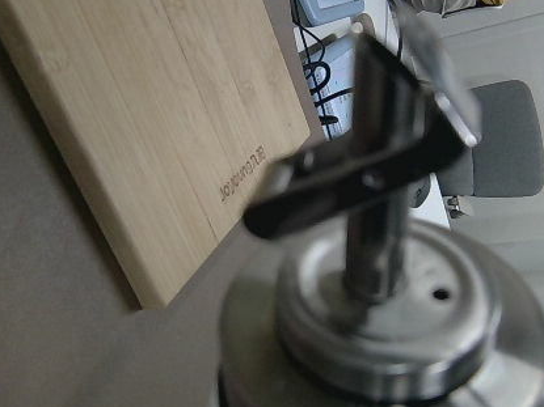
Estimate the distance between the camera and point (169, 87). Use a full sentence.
The scene depth at point (169, 87) is 14.3 in.

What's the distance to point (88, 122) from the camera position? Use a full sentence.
Point (88, 122) is at a depth of 12.0 in.

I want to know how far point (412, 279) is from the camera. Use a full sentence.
The z-distance from the camera to point (412, 279) is 6.8 in.

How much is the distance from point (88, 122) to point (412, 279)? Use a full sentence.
In the real scene, point (88, 122) and point (412, 279) are separated by 7.7 in, point to point.

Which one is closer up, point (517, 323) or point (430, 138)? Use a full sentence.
Between point (430, 138) and point (517, 323), the nearer to the camera turns out to be point (430, 138).

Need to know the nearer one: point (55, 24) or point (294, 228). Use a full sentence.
For point (55, 24) versus point (294, 228), closer to the camera is point (294, 228).

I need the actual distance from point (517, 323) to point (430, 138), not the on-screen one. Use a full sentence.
The distance of point (517, 323) from point (430, 138) is about 2.8 in.

